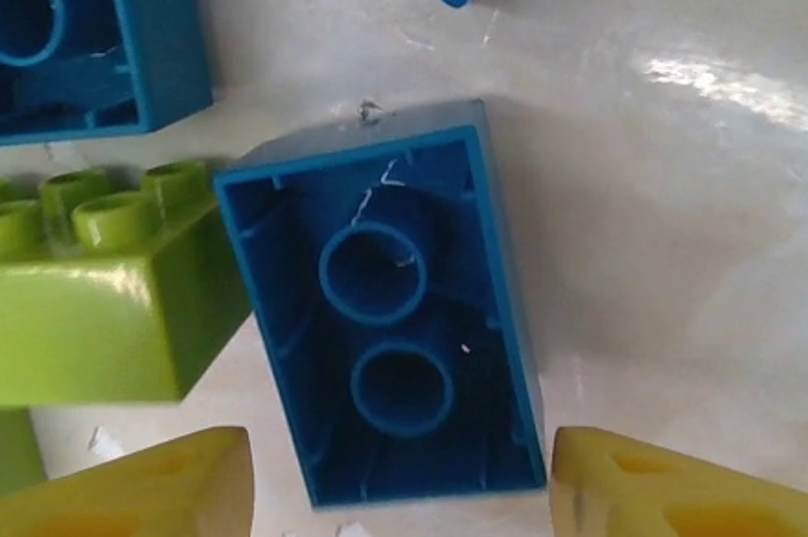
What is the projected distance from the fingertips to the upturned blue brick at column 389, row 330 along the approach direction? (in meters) About 0.009 meters.
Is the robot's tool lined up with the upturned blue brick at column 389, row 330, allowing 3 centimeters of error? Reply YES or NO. YES
